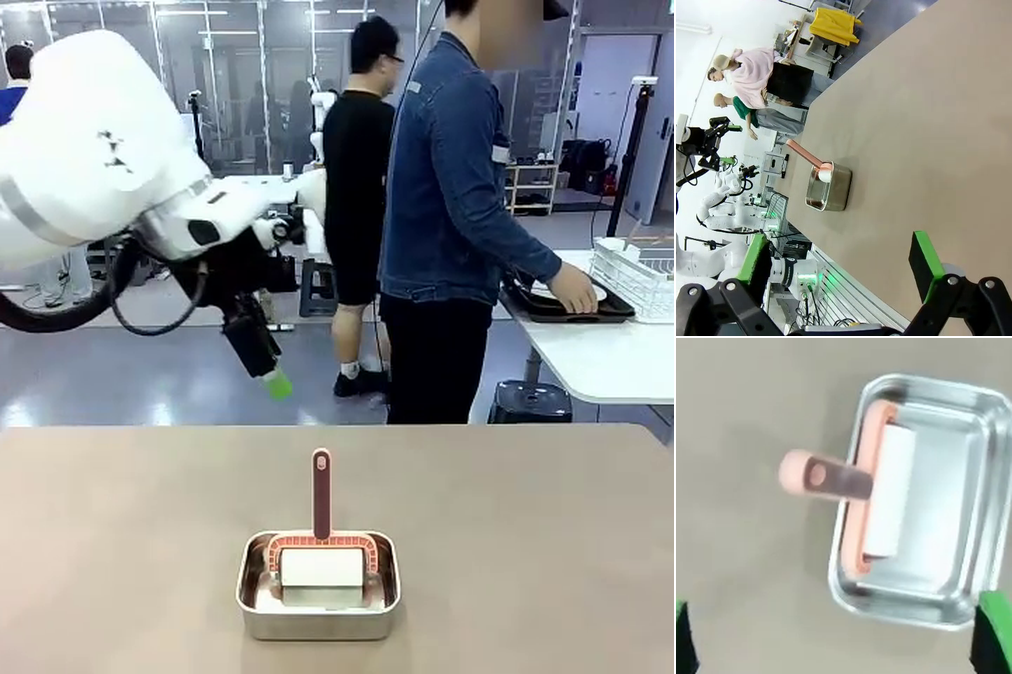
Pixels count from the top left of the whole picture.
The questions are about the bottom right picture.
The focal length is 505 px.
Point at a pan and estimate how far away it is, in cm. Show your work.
Pixel: (926, 502)
Edge pixels: (904, 622), (946, 381)
Size in the image = √((946 − 904)² + (622 − 381)²) = 245 px
True size ≈ 18.6 cm
Distance = focal length × true size ÷ size in the image = 505 × 18.6 ÷ 245 = 38.3 cm
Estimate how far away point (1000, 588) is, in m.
0.418
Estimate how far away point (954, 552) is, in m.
0.420
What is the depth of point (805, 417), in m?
0.432
